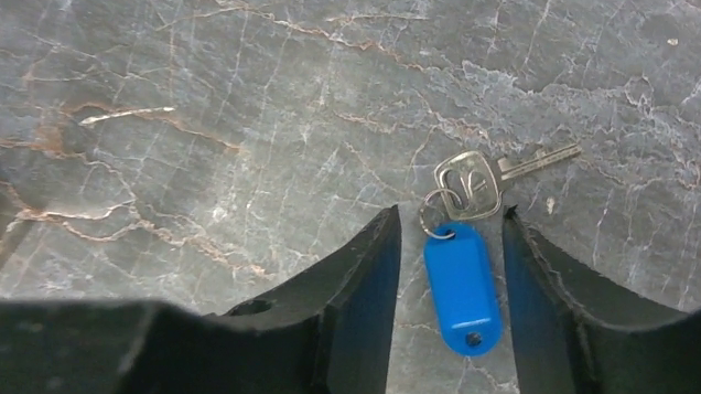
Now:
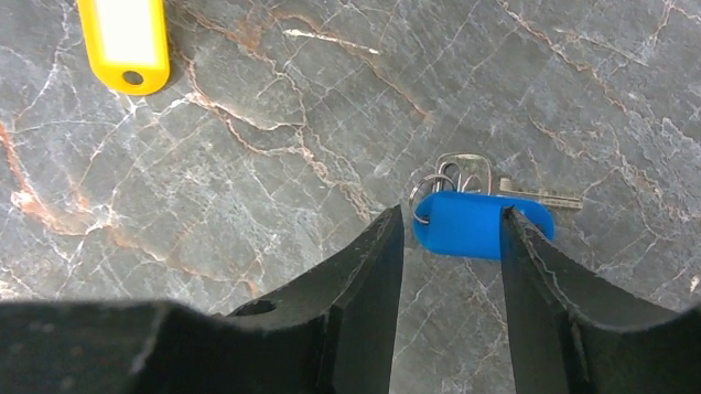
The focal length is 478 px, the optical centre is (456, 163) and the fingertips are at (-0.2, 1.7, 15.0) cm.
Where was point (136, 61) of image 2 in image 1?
out of view
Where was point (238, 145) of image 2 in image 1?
[83, 241]
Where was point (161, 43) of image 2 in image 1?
out of view
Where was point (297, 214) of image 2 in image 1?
[161, 282]
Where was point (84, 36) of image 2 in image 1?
out of view
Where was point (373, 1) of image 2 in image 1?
[149, 63]
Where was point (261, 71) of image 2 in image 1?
[75, 167]
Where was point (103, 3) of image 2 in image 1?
out of view
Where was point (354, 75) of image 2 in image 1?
[160, 137]
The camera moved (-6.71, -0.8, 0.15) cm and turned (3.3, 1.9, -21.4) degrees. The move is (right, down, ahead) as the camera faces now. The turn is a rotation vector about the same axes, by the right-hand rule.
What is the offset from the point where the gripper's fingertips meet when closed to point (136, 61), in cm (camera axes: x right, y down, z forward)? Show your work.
In image 1: out of view, so can't triangulate
Estimated depth: about 15.1 cm
Right of the camera = (x - centre x) * depth / focal length = (136 - 456) * 15.1 / 478 = -10.1 cm
Down from the camera = (y - centre y) * depth / focal length = (61 - 163) * 15.1 / 478 = -3.2 cm
From the fingertips = (right, down, depth) - fingertips = (-10.1, -3.2, 15.1) - (-0.2, 1.7, 15.0) = (-9.9, -4.9, 0.1) cm
Between the fingers? no
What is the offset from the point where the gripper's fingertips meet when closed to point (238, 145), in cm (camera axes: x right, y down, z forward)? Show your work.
In image 1: (83, 241)
Lens distortion: small
With the camera's turn undone = (83, 241) rotated by (-3.3, -1.9, 21.4) degrees = (48, 122)
Shift in x = 48 - 238 = -190 px
Pixels from centre = 48 - 456 = -408 px
Depth = (focal length * move right - pixels from centre * move ahead) / shift = (478 * (-6.71) - (-408) * 0.15) / (-190) = (-3207.38 - (-61.2)) / (-190) = -3146.18 / (-190) = 16.6 cm
Right of the camera = (x - centre x) * depth / focal length = (238 - 456) * 16.6 / 478 = -7.6 cm
Down from the camera = (y - centre y) * depth / focal length = (145 - 163) * 16.6 / 478 = -0.6 cm
From the fingertips = (right, down, depth) - fingertips = (-7.6, -0.6, 16.6) - (-0.2, 1.7, 15.0) = (-7.4, -2.3, 1.6) cm
Between the fingers? no
